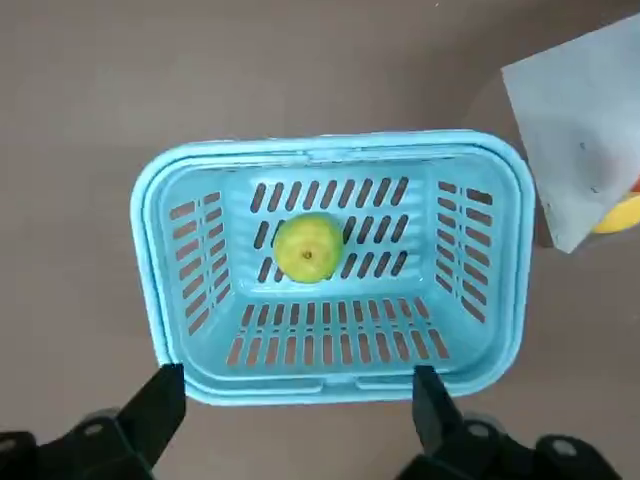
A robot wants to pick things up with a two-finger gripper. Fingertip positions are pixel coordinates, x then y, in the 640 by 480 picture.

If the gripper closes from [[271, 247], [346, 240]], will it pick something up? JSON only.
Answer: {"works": false, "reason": "blocked"}

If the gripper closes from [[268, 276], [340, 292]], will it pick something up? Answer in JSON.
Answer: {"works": false, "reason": "slips"}

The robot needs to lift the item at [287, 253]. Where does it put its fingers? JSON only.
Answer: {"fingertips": [[268, 248], [341, 267]]}

